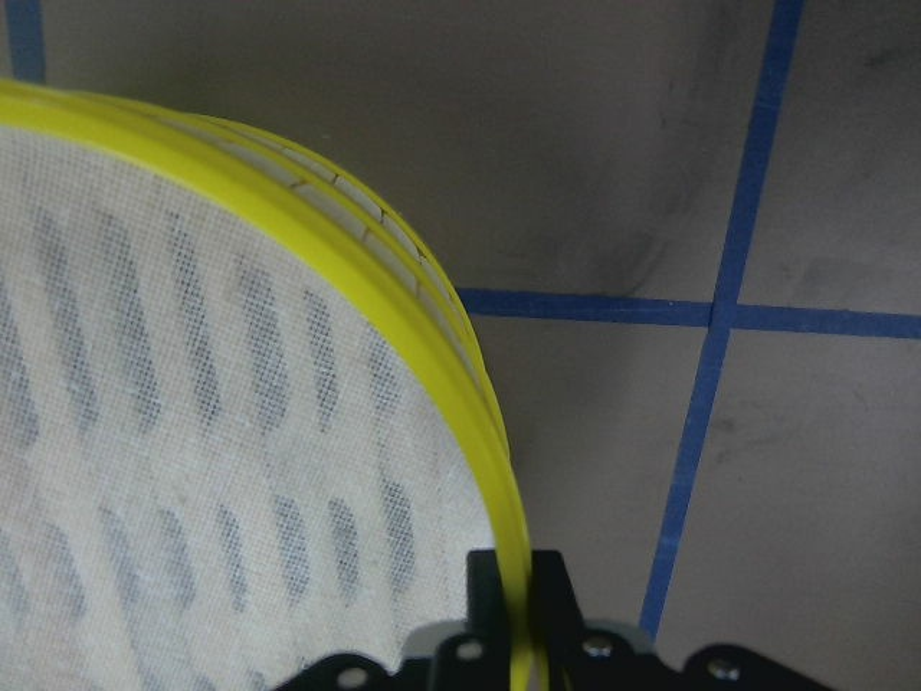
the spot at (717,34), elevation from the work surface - 0 millimetres
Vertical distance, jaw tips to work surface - 106 millimetres
